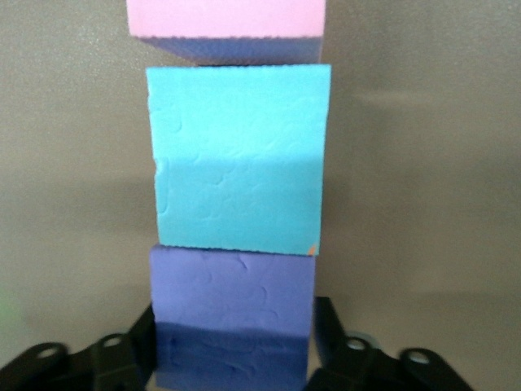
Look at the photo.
**If sunlight bounced off a mirror at the pink block near column 152, row 18 and landed on the light blue block near column 239, row 130, which way in the frame would the reflected light travel, left or right?**
Right

**In the image, which direction should the purple block near column 232, row 309 be nudged to increase its distance from the pink block near column 152, row 18, left or right?**
Right

